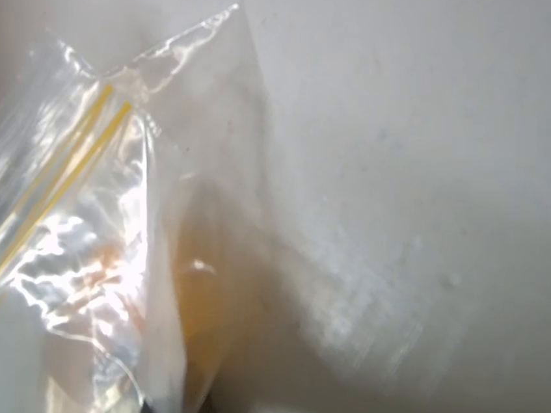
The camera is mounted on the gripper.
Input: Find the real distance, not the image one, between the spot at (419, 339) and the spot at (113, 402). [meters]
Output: 0.064 meters
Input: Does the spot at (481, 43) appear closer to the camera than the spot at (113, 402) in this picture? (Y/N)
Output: Y
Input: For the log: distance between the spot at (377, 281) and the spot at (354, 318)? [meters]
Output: 0.008 meters
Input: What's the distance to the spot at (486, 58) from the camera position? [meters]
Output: 0.068 meters
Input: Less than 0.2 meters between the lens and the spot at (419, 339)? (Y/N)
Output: Y
